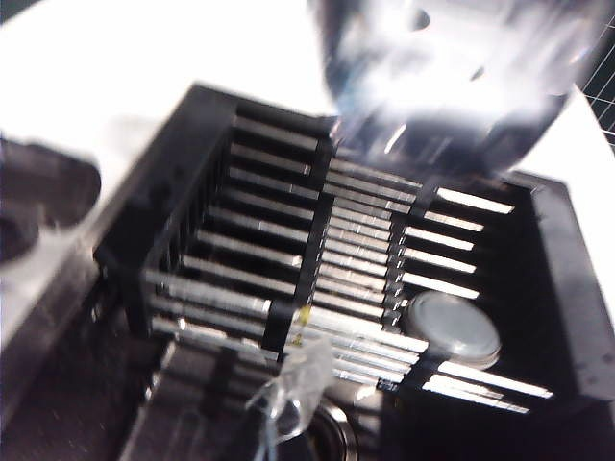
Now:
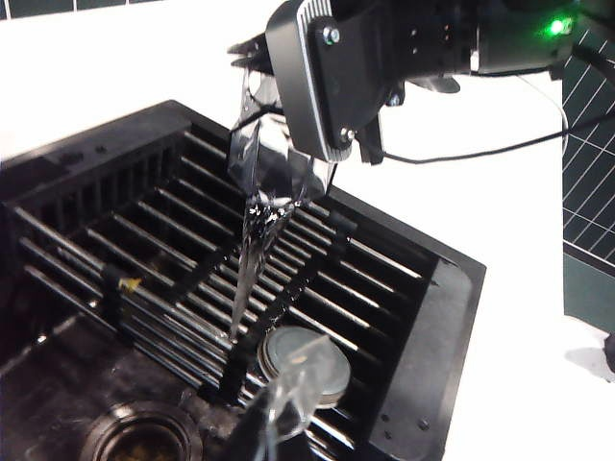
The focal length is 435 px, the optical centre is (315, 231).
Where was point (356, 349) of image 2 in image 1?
[478, 295]
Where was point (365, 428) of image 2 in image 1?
[570, 380]
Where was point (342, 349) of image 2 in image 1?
[469, 300]
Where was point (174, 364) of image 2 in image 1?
[351, 370]
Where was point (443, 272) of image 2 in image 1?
[543, 202]
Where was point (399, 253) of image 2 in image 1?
[487, 192]
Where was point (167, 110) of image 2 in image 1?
[204, 99]
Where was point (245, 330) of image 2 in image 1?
[381, 312]
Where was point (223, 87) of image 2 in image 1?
[231, 49]
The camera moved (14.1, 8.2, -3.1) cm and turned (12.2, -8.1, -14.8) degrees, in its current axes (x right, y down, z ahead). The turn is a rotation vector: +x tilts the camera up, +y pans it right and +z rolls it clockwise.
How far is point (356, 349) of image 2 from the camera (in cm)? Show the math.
Same point in image 1: (478, 295)
Lens distortion: small
Corrected for the turn = (478, 295) rotated by (-12.2, 8.1, 14.8) degrees = (528, 456)
Disparity in x = 528 - 356 = 172 px
Pixels from centre = 528 - 315 = 213 px
Depth = (focal length × move right - pixels from centre × move ahead) / disparity = (435 × 14.1 - 213 × (-3.1)) / 172 = (6133.5 - (-660.3)) / 172 = 6793.8 / 172 = 39.5 cm
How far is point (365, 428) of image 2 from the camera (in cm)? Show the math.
Same point in image 1: (570, 380)
Lens distortion: small
Corrected for the turn = (570, 380) rotated by (-12.2, 8.1, 14.8) degrees = (628, 603)
Disparity in x = 628 - 365 = 263 px
Pixels from centre = 628 - 315 = 313 px
Depth = (focal length × move right - pixels from centre × move ahead) / disparity = (435 × 14.1 - 313 × (-3.1)) / 263 = (6133.5 - (-970.3)) / 263 = 7103.8 / 263 = 27.0 cm
